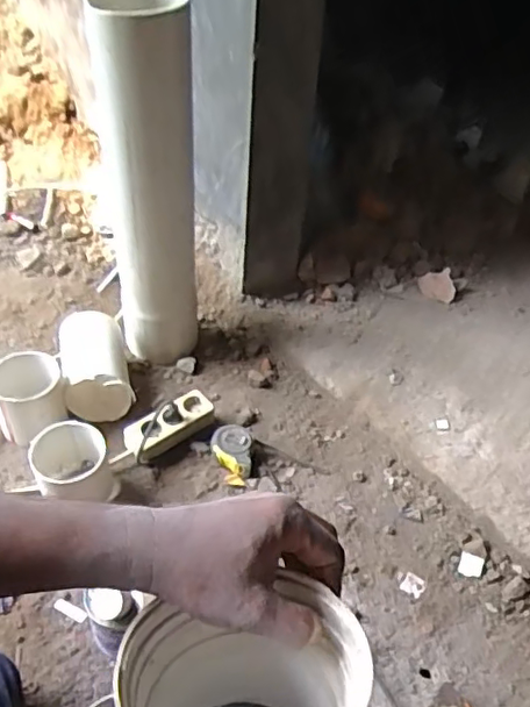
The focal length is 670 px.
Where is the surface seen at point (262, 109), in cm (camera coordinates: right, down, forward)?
(-0.4, -43.9, 126.1)

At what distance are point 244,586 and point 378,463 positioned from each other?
85.9 centimetres

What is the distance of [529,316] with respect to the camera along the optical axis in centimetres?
149.8

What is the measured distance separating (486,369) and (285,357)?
0.398 metres

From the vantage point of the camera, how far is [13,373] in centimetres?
113.9

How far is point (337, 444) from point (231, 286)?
0.446 m

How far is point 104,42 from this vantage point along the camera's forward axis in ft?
3.205

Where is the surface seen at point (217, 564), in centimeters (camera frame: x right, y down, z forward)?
(-2.5, 11.4, 35.7)

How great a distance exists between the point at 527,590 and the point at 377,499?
0.274 m

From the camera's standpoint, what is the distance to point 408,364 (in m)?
1.310

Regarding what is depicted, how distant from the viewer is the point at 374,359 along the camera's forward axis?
131.7cm

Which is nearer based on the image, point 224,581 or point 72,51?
point 224,581

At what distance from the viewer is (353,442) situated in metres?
1.220

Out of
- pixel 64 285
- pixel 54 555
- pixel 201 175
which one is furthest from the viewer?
pixel 64 285

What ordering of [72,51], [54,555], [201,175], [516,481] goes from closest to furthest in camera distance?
1. [54,555]
2. [516,481]
3. [201,175]
4. [72,51]

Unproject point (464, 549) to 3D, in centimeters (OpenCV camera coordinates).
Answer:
(31.6, 31.1, 103.8)

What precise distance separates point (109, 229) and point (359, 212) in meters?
0.631

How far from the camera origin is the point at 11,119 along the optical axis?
185.5 cm

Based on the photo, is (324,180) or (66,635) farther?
(324,180)

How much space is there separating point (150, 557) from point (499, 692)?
73.3 cm

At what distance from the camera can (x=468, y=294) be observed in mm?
1543

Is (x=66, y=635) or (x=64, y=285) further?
(x=64, y=285)

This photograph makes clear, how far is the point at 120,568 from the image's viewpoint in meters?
0.357
